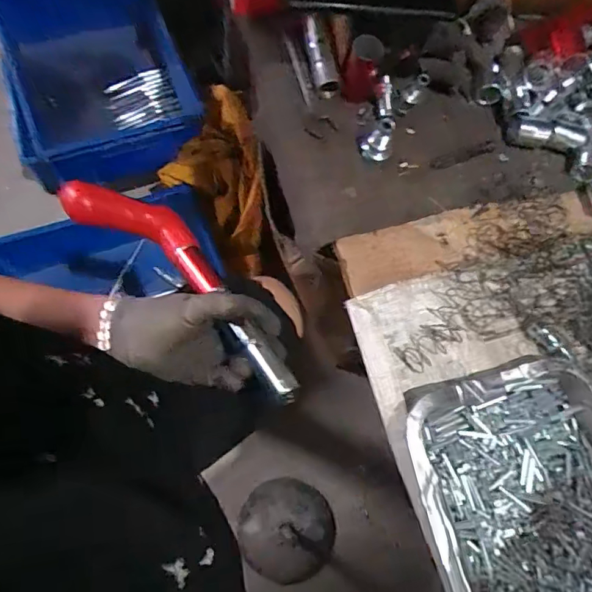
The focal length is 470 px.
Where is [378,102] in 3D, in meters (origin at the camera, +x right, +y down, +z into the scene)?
(0.085, -0.201, 0.492)

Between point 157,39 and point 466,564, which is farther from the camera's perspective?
point 157,39

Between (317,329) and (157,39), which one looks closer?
(317,329)

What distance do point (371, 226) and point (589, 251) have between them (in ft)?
0.70

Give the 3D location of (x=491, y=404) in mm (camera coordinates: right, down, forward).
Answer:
(168, 94, 407)

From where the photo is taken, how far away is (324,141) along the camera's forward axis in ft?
1.59

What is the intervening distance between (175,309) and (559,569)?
377mm

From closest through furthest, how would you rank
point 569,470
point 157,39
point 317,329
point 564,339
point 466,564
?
point 466,564, point 569,470, point 564,339, point 317,329, point 157,39

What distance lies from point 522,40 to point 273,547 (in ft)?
2.89

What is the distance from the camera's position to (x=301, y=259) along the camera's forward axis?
710 millimetres

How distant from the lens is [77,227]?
946 mm

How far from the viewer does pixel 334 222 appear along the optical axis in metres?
0.46

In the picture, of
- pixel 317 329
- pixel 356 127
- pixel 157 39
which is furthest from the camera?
pixel 157 39

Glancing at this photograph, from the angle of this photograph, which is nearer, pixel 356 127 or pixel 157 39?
pixel 356 127

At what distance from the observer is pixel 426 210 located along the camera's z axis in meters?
0.48

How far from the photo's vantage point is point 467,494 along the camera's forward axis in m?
0.38

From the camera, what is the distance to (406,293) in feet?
1.44

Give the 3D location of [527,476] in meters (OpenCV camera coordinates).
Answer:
(0.189, 0.148, 0.386)

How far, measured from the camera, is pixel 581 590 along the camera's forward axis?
1.198 ft

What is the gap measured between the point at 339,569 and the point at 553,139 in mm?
783

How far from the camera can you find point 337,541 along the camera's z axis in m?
0.89

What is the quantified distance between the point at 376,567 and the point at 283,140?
2.513 feet

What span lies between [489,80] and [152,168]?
2.068 feet
